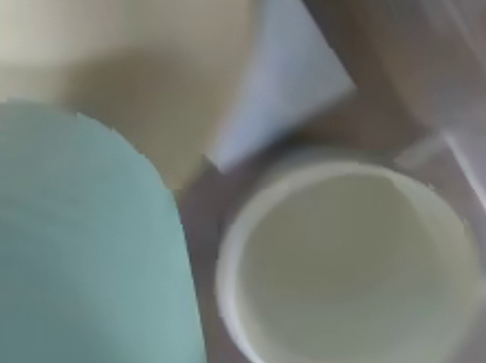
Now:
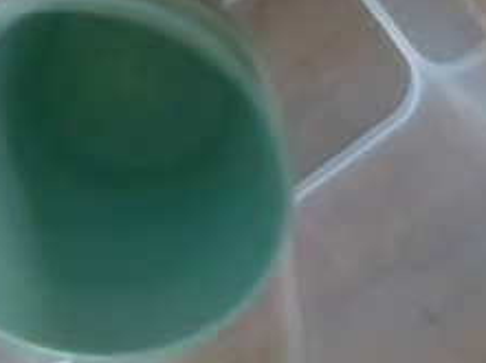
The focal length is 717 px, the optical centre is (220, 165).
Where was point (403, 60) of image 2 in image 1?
out of view
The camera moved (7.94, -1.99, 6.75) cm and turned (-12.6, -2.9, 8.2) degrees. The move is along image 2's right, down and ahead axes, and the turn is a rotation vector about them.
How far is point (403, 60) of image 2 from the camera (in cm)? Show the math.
Match in image 1: out of view, so can't triangulate
Depth by eye ≈ 25.3 cm
